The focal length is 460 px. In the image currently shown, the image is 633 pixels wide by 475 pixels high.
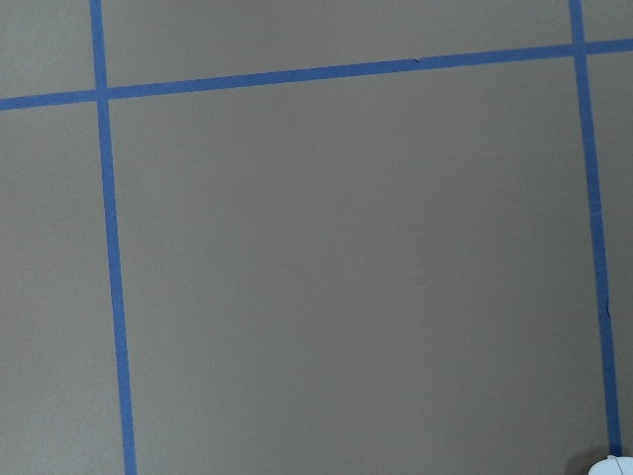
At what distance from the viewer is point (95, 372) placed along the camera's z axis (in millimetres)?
392

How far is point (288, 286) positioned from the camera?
38.6 cm

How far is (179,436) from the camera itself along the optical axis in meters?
0.39

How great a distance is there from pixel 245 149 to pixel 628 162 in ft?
1.04

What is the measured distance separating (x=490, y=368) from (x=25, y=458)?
1.327ft

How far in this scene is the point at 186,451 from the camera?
0.39m

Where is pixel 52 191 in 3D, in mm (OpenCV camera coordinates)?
(-226, -41, 393)

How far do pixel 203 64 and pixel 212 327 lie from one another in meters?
0.22

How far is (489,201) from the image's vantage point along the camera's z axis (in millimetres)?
379

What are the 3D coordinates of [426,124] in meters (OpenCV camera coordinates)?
(0.091, -0.096, 0.381)

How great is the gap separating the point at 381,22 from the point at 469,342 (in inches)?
10.87

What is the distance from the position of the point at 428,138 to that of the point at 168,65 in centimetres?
22.7

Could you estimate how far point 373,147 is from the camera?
38.3 cm

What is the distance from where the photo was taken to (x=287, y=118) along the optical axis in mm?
385

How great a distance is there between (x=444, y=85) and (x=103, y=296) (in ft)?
1.11

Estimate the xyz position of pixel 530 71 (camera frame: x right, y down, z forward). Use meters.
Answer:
(0.176, -0.138, 0.378)

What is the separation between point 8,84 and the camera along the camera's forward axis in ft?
1.29

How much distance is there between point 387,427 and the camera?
15.09 inches
